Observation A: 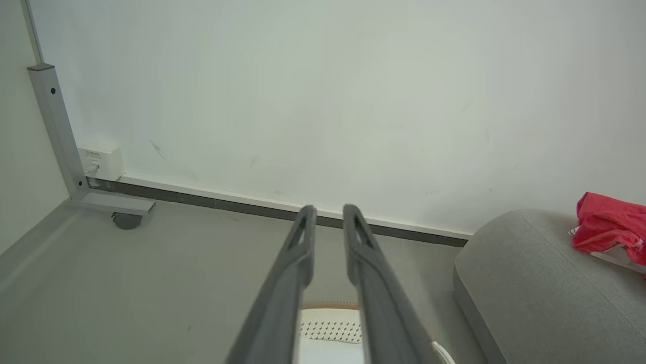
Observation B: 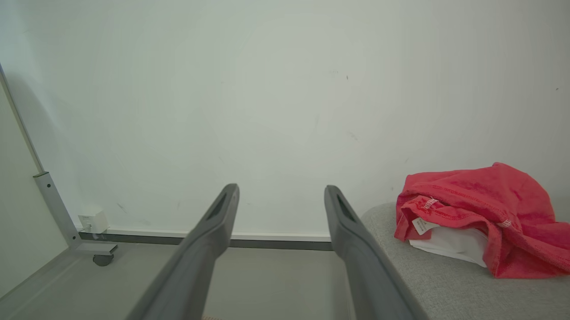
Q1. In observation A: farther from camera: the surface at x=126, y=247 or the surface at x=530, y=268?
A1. Looks like the surface at x=126, y=247.

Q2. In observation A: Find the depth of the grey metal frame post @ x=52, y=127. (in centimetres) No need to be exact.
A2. The grey metal frame post @ x=52, y=127 sits about 48 centimetres away.

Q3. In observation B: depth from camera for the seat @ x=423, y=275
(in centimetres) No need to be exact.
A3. Looks like 29 centimetres.

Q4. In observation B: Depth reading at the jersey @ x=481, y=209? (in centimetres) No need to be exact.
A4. About 25 centimetres from the camera.

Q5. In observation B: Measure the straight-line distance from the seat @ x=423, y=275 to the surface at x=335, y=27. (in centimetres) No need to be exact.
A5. Close to 57 centimetres.

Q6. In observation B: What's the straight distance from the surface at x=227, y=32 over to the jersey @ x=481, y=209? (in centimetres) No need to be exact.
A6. About 66 centimetres.

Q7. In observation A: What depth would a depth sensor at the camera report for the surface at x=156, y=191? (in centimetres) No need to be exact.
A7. It's about 73 centimetres away.

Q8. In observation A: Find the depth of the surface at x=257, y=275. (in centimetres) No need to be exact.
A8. Approximately 63 centimetres.

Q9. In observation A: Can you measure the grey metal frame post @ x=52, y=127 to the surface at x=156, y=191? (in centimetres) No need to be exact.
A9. Around 29 centimetres.

